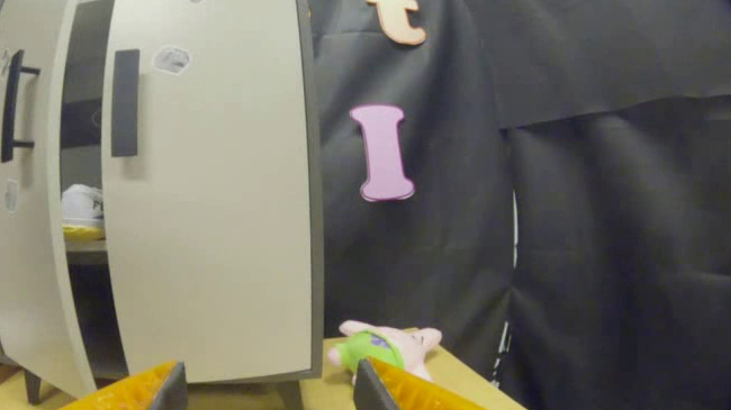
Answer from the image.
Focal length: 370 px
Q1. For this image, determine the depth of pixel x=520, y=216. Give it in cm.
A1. Pixel x=520, y=216 sits about 113 centimetres away.

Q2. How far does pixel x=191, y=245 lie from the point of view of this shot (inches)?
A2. 15 inches from the camera.

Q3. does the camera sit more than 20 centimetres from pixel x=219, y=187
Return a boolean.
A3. true

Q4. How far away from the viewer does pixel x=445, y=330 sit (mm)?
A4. About 1110 millimetres.

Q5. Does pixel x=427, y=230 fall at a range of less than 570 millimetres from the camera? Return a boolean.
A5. false

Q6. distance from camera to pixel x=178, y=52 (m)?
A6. The depth is 0.35 metres.

